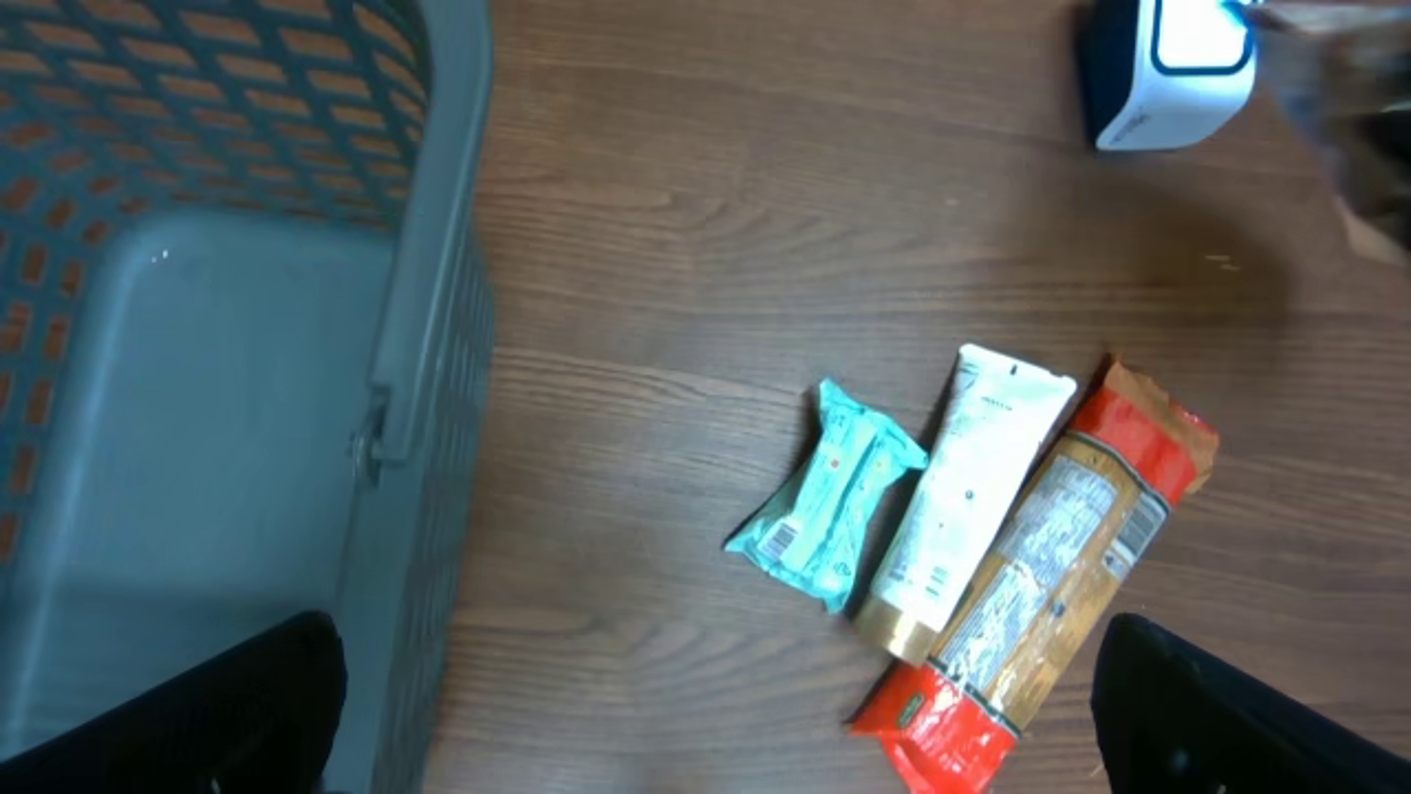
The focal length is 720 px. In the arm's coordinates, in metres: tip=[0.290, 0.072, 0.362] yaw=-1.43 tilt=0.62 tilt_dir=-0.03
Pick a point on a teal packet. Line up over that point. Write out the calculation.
Teal packet: pixel (801, 539)
Spot straight below the gripper: (639, 538)
Gap right in the picture ≈ 0.098 m
Gap up in the picture ≈ 0.000 m
Picture right, in the arm's axes = (cos(yaw), sin(yaw)) = (cos(-1.43), sin(-1.43)) = (0.140, -0.990)
Picture up, in the arm's axes = (-sin(yaw), cos(yaw)) = (0.990, 0.140)
Move = gap right × picture right + gap up × picture up = 0.098 × (0.140, -0.990) + 0.000 × (0.990, 0.140) = (0.014, -0.097) m
New position = tip + move = (0.290, 0.072) + (0.014, -0.097) = (0.304, -0.025) m
Distance to move = √(0.014² + (-0.097)²) = 0.098 m
Lined up already (within 0.02 m)? 0.098 ≥ 0.02, so no
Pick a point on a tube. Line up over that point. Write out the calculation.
Tube: pixel (1010, 395)
Spot straight below the gripper: (639, 538)
Gap right in the picture ≈ 0.236 m
Gap up in the picture ≈ 0.092 m
Picture right, in the arm's axes = (cos(yaw), sin(yaw)) = (cos(-1.43), sin(-1.43)) = (0.140, -0.990)
Picture up, in the arm's axes = (-sin(yaw), cos(yaw)) = (0.990, 0.140)
Move = gap right × picture right + gap up × picture up = 0.236 × (0.140, -0.990) + 0.092 × (0.990, 0.140) = (0.124, -0.221) m
New position = tip + move = (0.290, 0.072) + (0.124, -0.221) = (0.414, -0.149) m
Distance to move = √(0.124² + (-0.221)²) = 0.253 m
Lined up already (within 0.02 m)? 0.253 ≥ 0.02, so no
